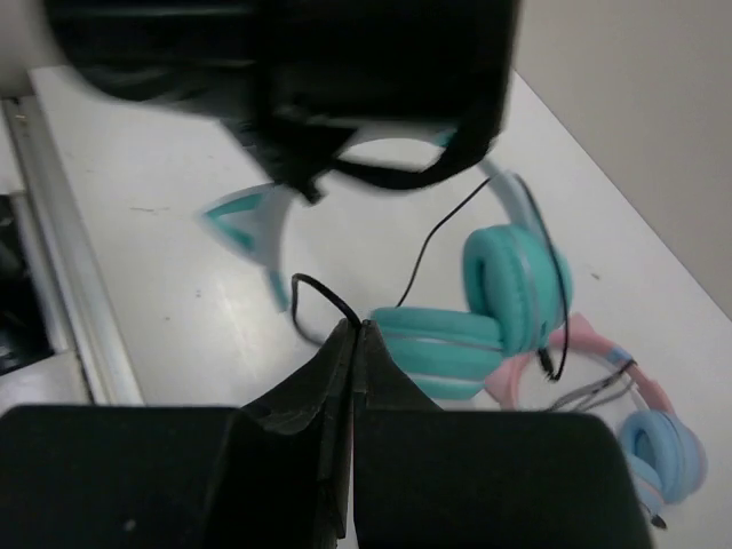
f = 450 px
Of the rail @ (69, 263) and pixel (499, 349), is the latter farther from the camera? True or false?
False

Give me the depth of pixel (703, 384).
Roughly 55.2 centimeters

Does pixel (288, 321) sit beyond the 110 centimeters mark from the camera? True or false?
False

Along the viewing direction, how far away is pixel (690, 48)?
Roughly 53.7 centimeters

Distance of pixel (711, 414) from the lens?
Roughly 53.6 centimeters

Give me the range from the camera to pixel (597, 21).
Roughly 62.0 centimeters

